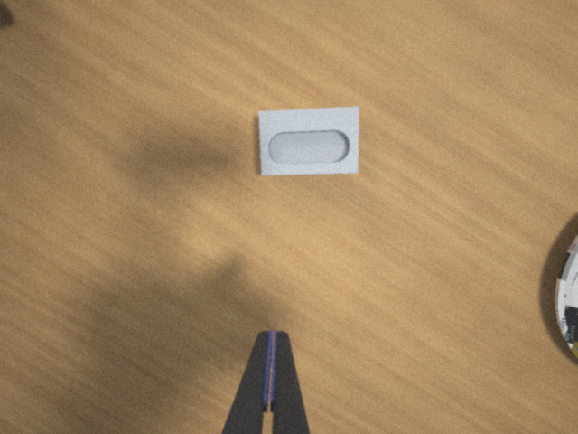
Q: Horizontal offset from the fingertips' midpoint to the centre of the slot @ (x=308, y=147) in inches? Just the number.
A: 2.9
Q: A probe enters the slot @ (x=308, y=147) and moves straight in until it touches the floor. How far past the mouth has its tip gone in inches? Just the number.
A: 0.3
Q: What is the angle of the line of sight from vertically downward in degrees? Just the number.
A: 12
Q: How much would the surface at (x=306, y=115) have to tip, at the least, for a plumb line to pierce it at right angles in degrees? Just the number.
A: 0
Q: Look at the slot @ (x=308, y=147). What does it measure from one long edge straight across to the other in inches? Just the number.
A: 0.8
